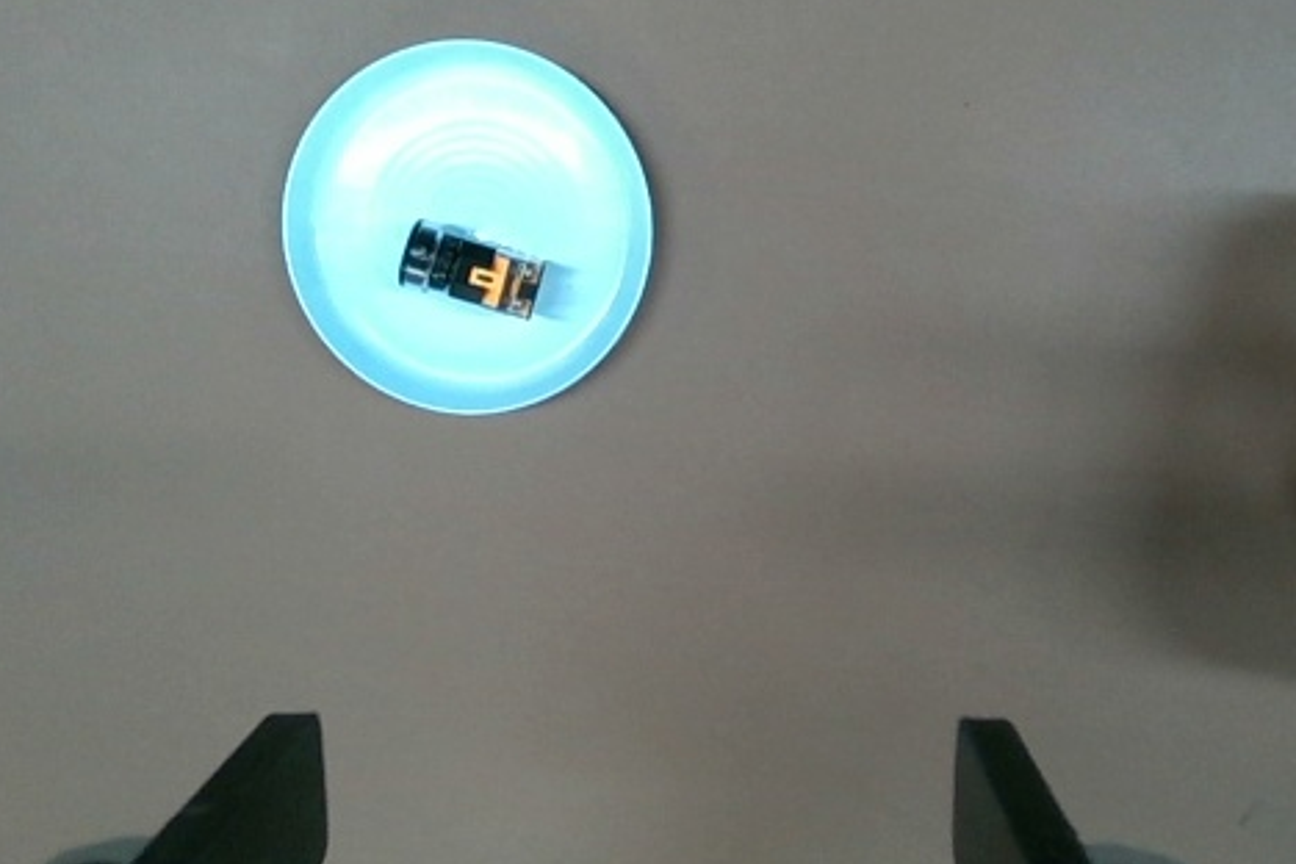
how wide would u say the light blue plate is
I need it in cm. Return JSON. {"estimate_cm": 18.6}
